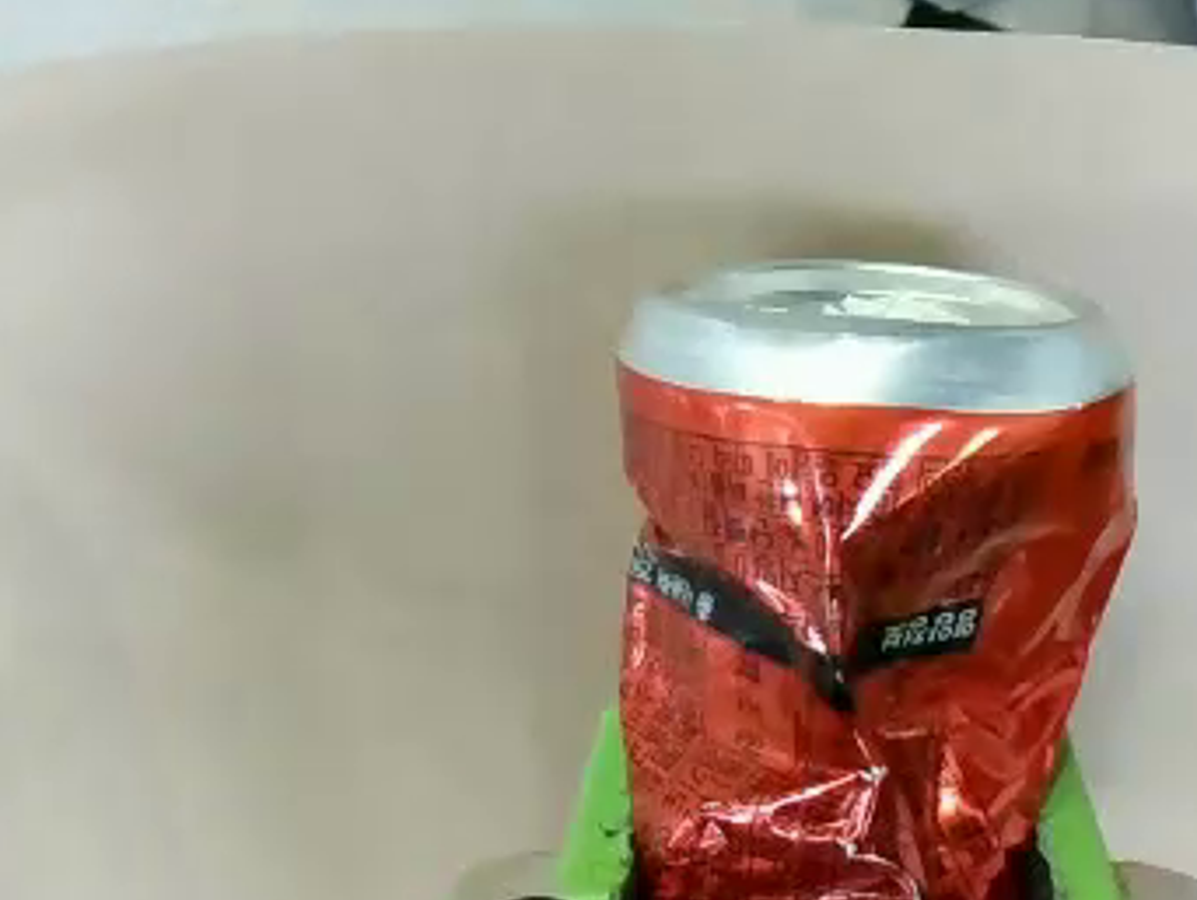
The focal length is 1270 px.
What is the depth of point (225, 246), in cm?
14.6
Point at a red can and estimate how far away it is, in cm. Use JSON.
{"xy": [880, 474], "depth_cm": 10.7}
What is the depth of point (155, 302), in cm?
14.7
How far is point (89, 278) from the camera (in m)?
0.145
